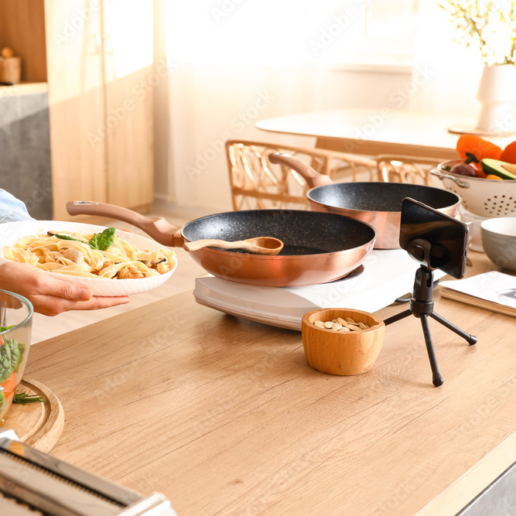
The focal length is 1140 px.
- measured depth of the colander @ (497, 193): 193 cm
